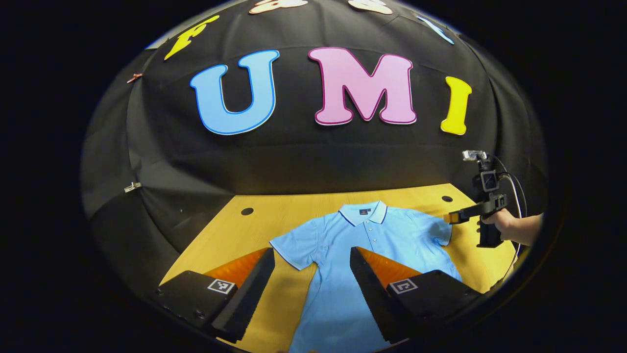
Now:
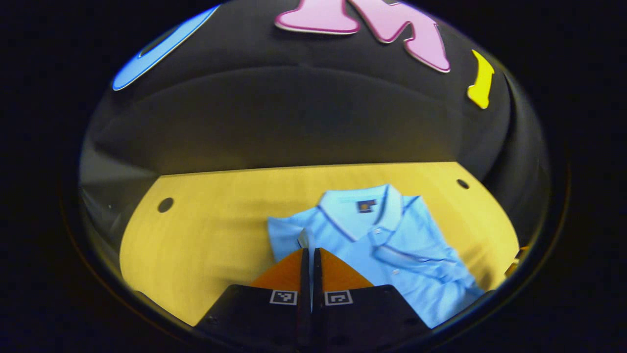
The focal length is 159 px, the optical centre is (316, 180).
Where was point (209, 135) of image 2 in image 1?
[284, 175]
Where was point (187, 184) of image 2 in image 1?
[263, 200]
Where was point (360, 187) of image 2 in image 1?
[363, 202]
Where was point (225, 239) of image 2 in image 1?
[293, 224]
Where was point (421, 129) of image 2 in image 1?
[401, 166]
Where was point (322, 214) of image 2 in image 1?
[340, 214]
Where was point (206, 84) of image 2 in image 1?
[284, 150]
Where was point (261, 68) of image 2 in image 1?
[311, 145]
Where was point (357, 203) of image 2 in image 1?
[360, 210]
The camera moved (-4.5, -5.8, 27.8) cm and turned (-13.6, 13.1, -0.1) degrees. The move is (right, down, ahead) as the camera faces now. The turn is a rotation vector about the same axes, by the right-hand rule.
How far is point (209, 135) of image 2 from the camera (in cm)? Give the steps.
Same point in image 1: (284, 175)
Lens distortion: too large to triangulate
Estimated depth ≈ 22.9 cm
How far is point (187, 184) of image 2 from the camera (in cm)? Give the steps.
Same point in image 1: (263, 200)
Lens distortion: too large to triangulate
Estimated depth ≈ 28.3 cm
